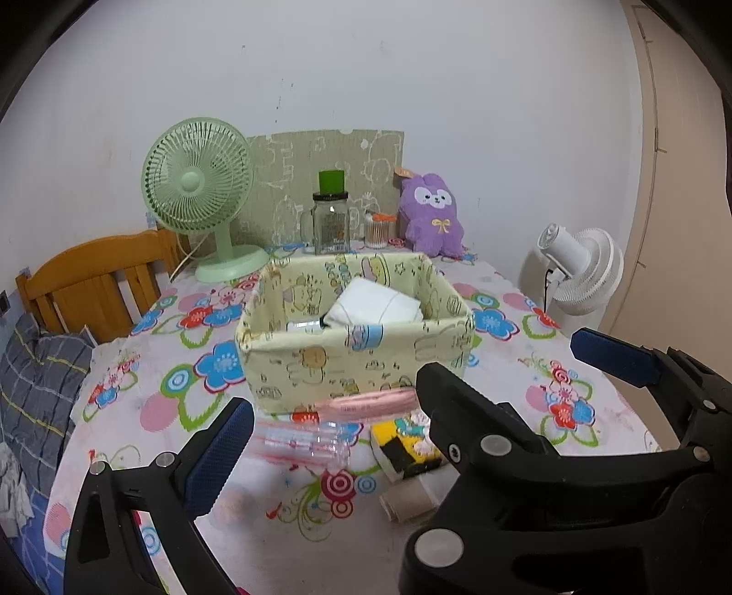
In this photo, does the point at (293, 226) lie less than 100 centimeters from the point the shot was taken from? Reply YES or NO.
YES

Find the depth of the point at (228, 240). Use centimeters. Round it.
53

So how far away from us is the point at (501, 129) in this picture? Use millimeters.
582

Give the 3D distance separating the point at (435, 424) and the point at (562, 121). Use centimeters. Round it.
102

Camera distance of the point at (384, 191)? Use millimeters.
645

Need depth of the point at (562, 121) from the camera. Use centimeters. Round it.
56

